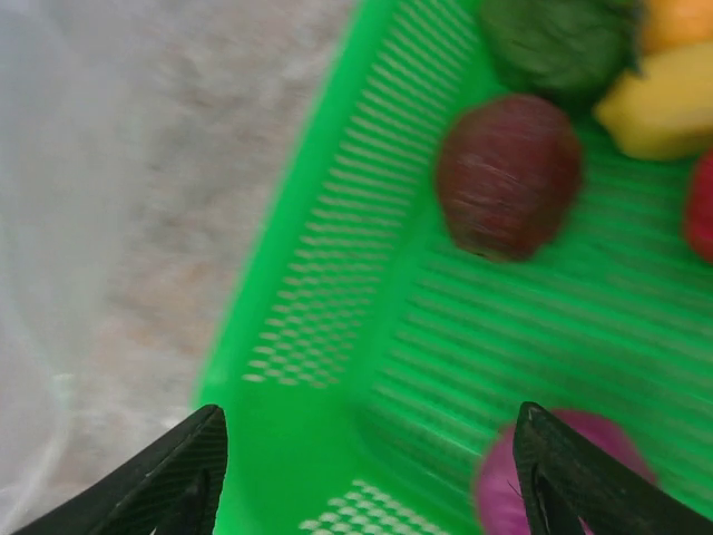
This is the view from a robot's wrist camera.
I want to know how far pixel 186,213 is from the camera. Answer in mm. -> 371 mm
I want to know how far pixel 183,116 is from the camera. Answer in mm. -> 402 mm
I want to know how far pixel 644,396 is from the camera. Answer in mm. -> 209 mm
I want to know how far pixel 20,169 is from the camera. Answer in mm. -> 498 mm
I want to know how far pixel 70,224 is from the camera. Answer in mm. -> 435 mm
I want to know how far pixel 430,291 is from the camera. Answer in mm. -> 264 mm
